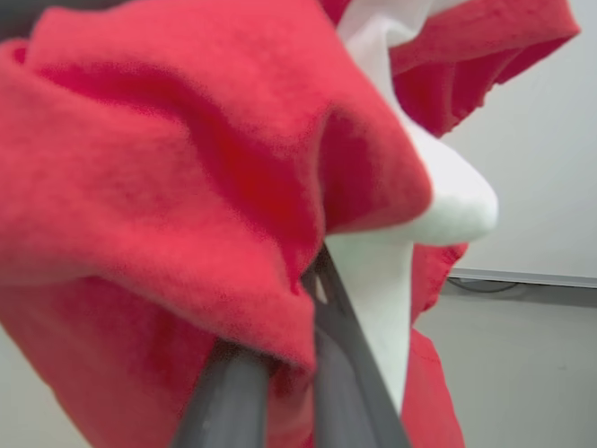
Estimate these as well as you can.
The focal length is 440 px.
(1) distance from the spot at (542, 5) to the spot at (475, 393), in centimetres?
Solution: Roughly 65.5 cm.
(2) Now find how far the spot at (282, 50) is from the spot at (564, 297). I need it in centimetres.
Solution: I get 85.7 cm.
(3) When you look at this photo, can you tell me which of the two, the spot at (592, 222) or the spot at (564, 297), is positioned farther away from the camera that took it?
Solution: My answer is the spot at (564, 297).
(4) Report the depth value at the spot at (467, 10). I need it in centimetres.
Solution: 9.8 cm from the camera.
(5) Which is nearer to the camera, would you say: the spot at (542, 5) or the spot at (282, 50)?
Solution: It's the spot at (282, 50).
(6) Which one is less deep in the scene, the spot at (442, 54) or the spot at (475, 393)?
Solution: The spot at (442, 54) is closest.
